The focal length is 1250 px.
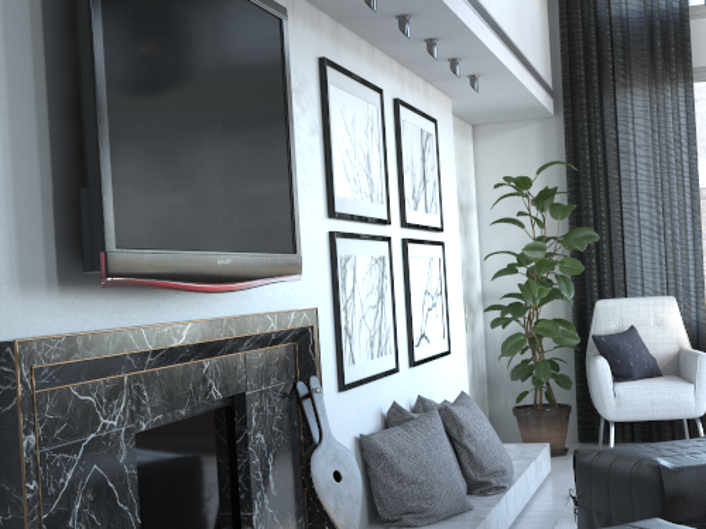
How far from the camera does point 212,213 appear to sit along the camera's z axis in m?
2.76

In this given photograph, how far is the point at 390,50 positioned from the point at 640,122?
8.59ft

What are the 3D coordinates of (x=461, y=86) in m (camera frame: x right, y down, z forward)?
(0.51, -0.84, 5.97)

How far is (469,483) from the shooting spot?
4.81 meters

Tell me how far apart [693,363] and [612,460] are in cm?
250

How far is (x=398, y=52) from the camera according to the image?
196 inches

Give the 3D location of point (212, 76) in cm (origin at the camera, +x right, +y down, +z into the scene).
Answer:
(-32, -42, 281)

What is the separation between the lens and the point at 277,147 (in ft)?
10.6

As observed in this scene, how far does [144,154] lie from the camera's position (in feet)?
7.98

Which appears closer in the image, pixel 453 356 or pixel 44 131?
pixel 44 131

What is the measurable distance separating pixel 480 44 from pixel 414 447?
1639 millimetres

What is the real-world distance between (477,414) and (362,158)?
119 cm

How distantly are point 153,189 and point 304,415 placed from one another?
1.19 m

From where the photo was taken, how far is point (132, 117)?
239 cm

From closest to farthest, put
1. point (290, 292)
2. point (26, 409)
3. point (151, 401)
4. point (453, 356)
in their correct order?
point (26, 409) → point (151, 401) → point (290, 292) → point (453, 356)

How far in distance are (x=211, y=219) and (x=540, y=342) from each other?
4.26 metres

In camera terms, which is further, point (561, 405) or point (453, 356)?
point (561, 405)

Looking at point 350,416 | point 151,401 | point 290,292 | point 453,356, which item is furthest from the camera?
point 453,356

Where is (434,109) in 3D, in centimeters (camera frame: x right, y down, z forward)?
(38, -72, 589)

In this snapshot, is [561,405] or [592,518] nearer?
[592,518]

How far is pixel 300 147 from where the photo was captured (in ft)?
12.5

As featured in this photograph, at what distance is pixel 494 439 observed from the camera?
4.94m

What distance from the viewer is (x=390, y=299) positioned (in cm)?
475
